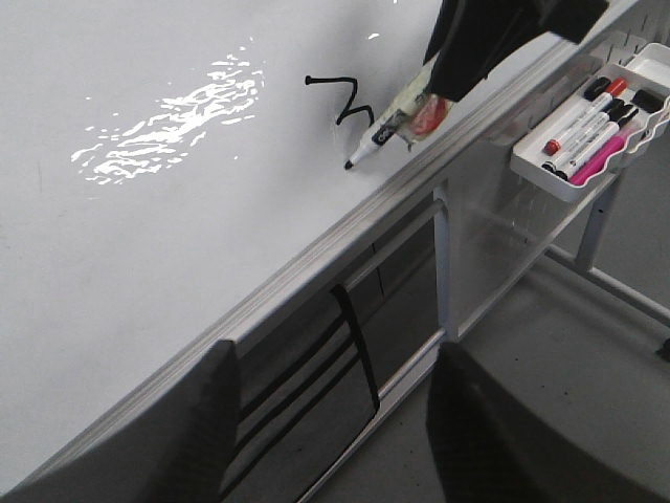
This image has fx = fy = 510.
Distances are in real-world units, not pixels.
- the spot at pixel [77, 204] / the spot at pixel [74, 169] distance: 0.7 inches
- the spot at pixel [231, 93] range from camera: 12.3 inches
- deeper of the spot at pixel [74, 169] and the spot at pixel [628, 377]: The spot at pixel [628, 377]
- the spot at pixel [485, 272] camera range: 27.3 inches
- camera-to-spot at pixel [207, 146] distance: 12.1 inches
